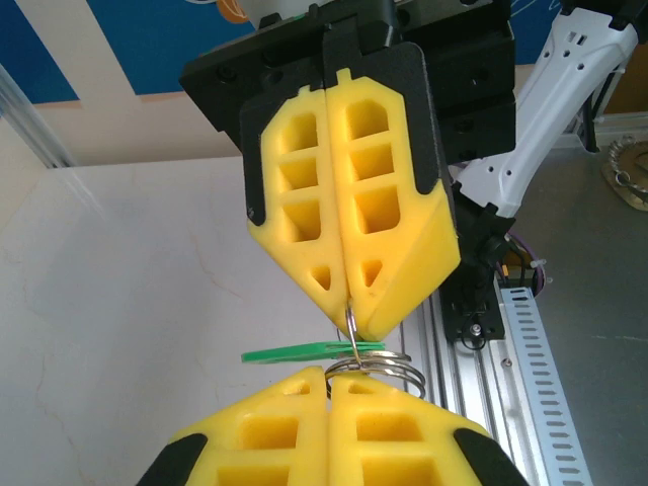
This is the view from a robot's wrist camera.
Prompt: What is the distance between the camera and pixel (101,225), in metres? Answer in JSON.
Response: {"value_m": 0.696}

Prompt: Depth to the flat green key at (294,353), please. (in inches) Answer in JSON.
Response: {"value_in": 4.2}

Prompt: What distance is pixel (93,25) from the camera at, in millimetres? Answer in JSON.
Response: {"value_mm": 627}

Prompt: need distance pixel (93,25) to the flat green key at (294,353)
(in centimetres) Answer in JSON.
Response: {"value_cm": 73.6}

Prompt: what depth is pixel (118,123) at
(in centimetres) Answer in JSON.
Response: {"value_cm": 76.8}

